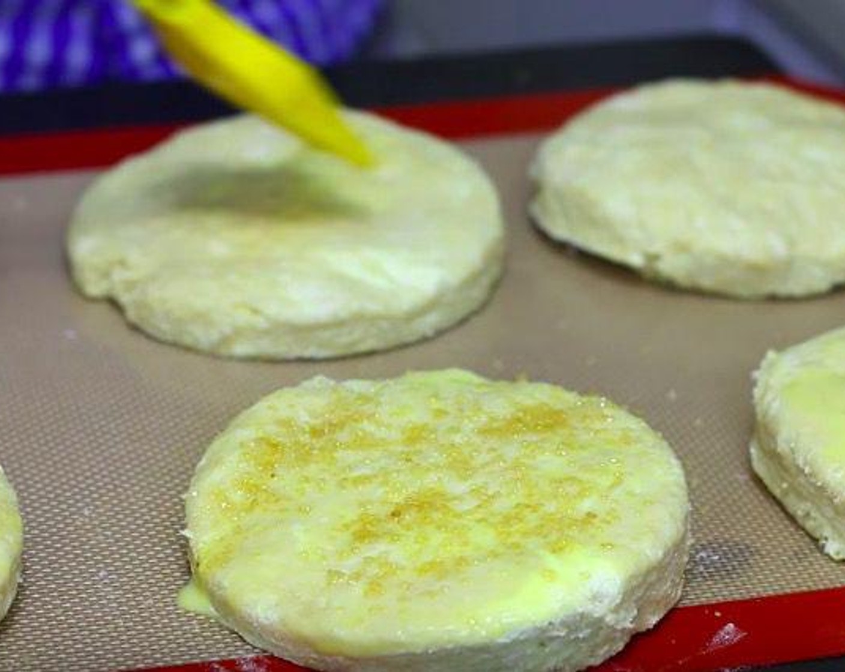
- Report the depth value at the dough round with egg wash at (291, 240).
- About 44.4 centimetres from the camera.
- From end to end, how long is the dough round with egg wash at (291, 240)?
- Looks like 8.5 centimetres.
